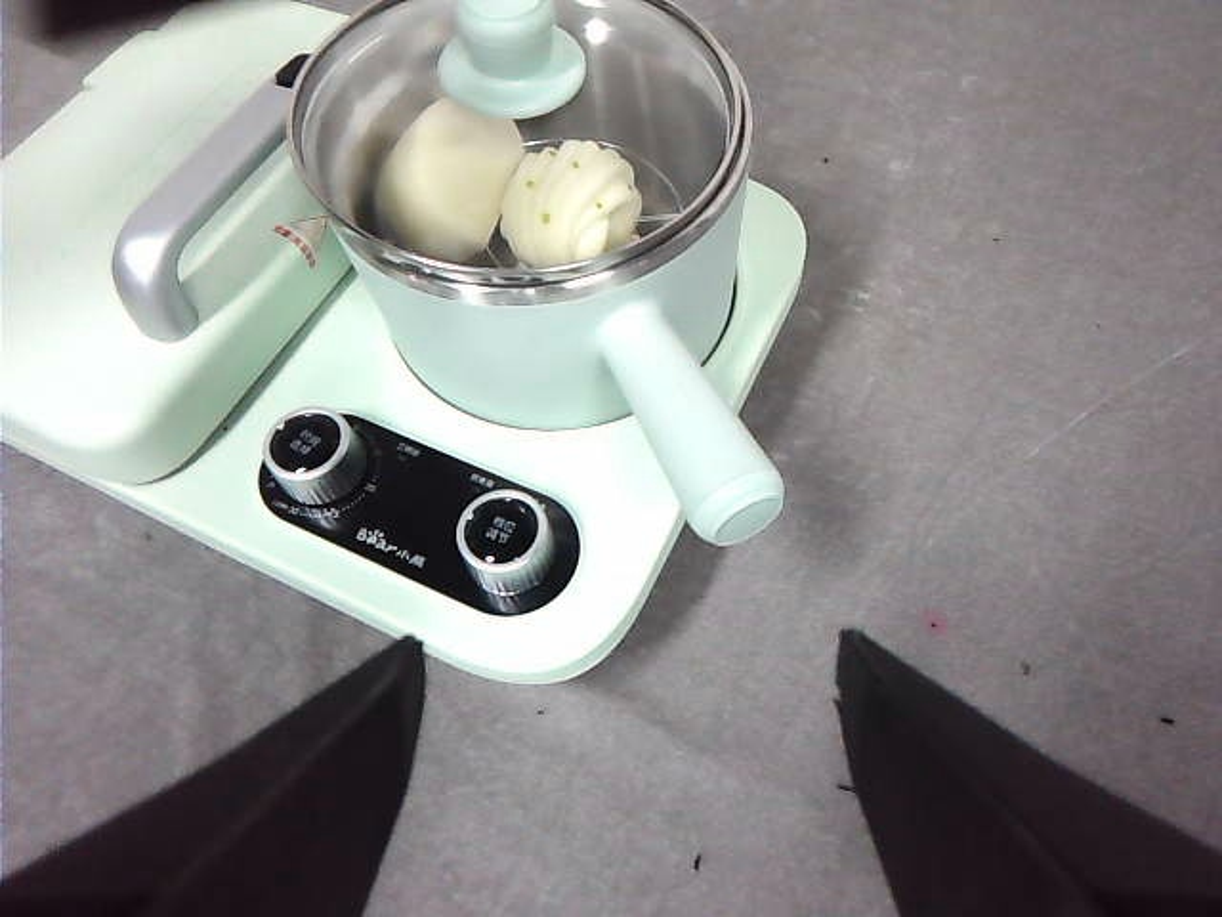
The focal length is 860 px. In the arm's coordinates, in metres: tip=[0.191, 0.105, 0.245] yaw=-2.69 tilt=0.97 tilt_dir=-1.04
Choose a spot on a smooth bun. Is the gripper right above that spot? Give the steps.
Smooth bun: at (443, 182)
Where the gripper would land: (695, 891)
Gap right in the image ≈ -0.081 m
Gap up in the image ≈ 0.223 m
Image right, in the arm's axes = (cos(yaw), sin(yaw)) = (cos(-2.69), sin(-2.69)) = (-0.900, -0.436)
Image up, in the arm's axes = (-sin(yaw), cos(yaw)) = (0.436, -0.900)
Move = gap right × image right + gap up × image up = -0.081 × (-0.900, -0.436) + 0.223 × (0.436, -0.900) = (0.170, -0.165) m
Goal = tip + move = (0.191, 0.105) + (0.170, -0.165) = (0.361, -0.060) m
Length of the move = √(0.170² + (-0.165)²) = 0.237 m
Lined up (within 0.02 m)? 0.237 ≥ 0.02, so no
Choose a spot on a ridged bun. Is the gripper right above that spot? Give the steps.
Ridged bun: at (568, 201)
Where the gripper would land: (695, 891)
Gap right in the image ≈ -0.035 m
Gap up in the image ≈ 0.215 m
Image right, in the arm's axes = (cos(yaw), sin(yaw)) = (cos(-2.69), sin(-2.69)) = (-0.900, -0.436)
Image up, in the arm's axes = (-sin(yaw), cos(yaw)) = (0.436, -0.900)
Move = gap right × image right + gap up × image up = -0.035 × (-0.900, -0.436) + 0.215 × (0.436, -0.900) = (0.125, -0.178) m
Goal = tip + move = (0.191, 0.105) + (0.125, -0.178) = (0.316, -0.073) m
Length of the move = √(0.125² + (-0.178)²) = 0.218 m
Lined up (within 0.02 m)? 0.218 ≥ 0.02, so no
